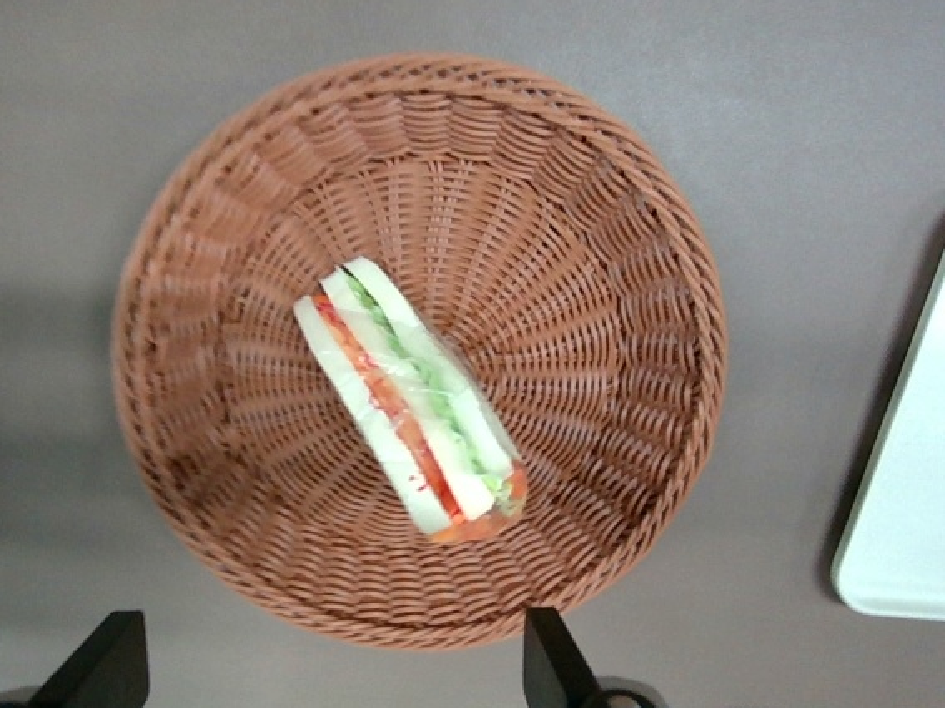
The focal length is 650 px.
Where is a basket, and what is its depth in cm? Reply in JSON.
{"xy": [215, 479], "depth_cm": 34.3}
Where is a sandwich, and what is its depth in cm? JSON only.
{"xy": [410, 401], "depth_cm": 26.5}
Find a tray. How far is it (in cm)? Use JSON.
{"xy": [899, 529], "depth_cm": 40.3}
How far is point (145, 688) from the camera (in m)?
0.144
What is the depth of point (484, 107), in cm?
27.9
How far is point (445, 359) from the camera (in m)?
0.278
